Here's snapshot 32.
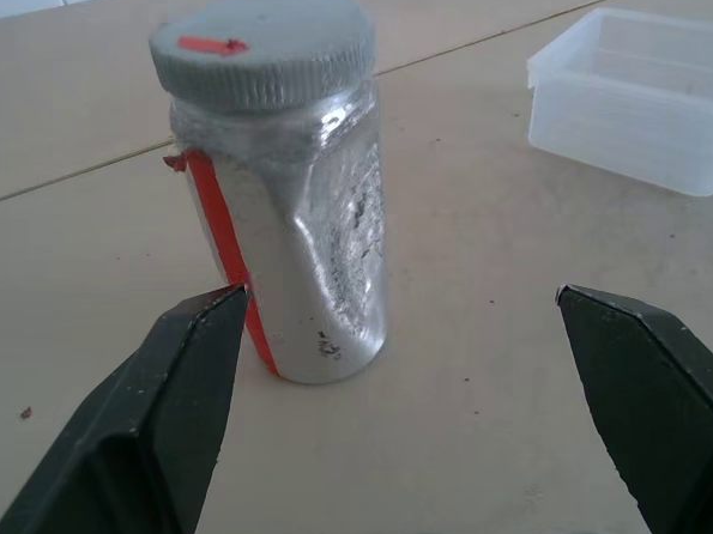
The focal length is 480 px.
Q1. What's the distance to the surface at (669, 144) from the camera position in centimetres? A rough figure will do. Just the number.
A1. 23

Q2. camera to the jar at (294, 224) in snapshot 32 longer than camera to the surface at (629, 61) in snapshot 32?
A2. No.

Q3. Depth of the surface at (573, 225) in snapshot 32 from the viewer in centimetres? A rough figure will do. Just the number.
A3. 22

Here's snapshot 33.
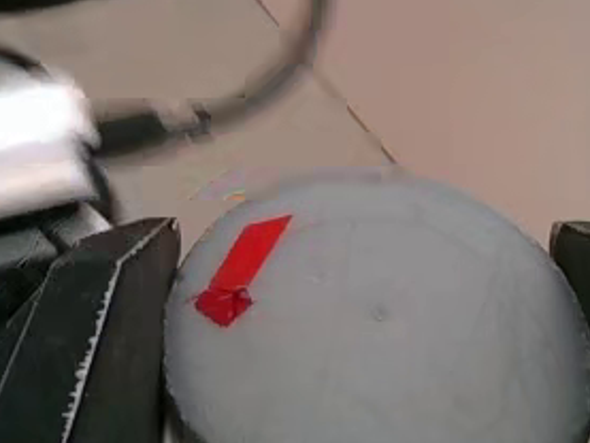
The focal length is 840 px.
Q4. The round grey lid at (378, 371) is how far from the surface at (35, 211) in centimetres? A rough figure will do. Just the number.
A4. 15

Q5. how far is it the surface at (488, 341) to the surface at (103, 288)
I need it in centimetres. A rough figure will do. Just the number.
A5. 4

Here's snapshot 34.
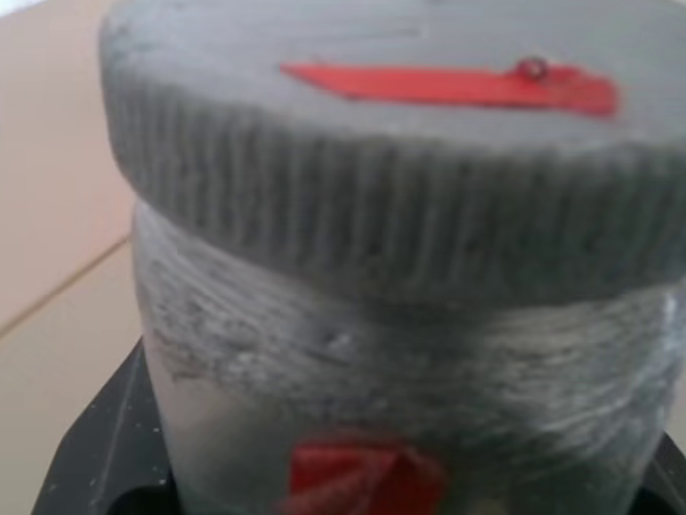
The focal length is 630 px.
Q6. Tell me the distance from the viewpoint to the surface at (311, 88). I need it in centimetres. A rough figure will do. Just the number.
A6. 5

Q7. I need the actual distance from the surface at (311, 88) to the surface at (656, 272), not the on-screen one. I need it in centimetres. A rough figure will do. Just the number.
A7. 3

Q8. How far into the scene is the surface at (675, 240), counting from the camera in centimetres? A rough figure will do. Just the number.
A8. 5

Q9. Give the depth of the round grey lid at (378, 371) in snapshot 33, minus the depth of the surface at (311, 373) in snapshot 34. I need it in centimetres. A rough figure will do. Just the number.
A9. 3

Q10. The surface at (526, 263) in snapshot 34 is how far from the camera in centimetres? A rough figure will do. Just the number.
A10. 5

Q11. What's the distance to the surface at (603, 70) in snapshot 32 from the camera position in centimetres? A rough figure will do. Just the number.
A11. 30

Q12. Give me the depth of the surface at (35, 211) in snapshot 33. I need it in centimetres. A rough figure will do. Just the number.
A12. 21

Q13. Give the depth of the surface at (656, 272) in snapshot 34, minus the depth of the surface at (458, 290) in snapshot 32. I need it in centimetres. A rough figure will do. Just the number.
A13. -14

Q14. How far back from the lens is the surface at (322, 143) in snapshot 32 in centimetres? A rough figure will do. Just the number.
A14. 11

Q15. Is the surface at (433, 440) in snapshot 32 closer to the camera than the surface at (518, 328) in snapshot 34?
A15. No.

